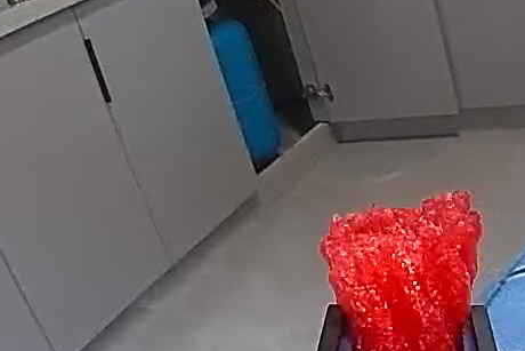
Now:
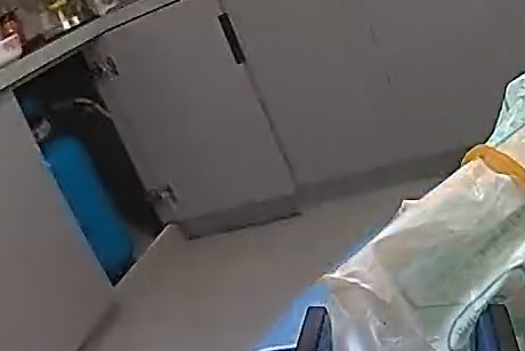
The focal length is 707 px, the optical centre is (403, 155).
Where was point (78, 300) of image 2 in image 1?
[220, 183]
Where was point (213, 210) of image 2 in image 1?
[370, 118]
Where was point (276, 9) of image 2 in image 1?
out of view
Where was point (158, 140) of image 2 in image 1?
[325, 38]
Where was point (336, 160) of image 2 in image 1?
[504, 89]
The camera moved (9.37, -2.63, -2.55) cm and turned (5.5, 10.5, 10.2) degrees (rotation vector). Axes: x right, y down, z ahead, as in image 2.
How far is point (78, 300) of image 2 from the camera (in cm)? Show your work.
Match in image 1: (220, 183)
Lens distortion: too large to triangulate
Depth by eye ≈ 168.1 cm
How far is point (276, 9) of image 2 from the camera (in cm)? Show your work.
Match in image 1: out of view, so can't triangulate
Depth by eye ≈ 188.1 cm
